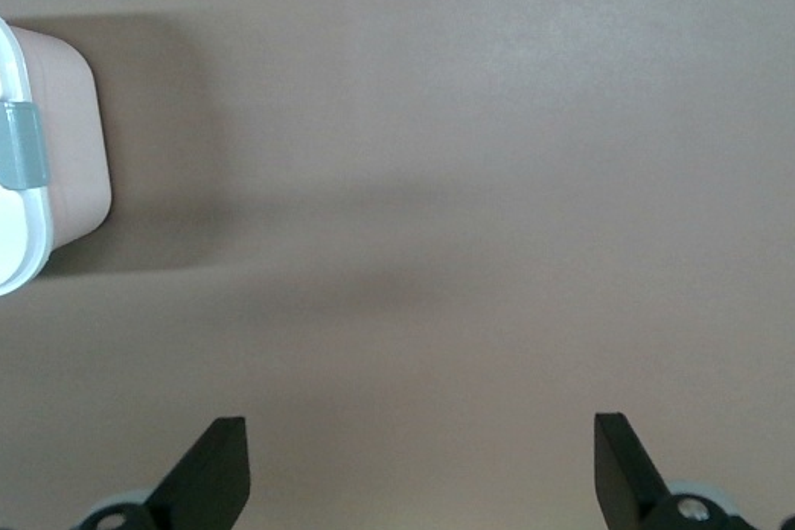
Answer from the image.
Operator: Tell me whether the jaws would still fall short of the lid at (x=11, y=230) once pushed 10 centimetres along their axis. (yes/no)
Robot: yes
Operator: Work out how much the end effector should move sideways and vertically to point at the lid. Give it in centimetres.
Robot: That's 32.9 centimetres left and 1.2 centimetres up.
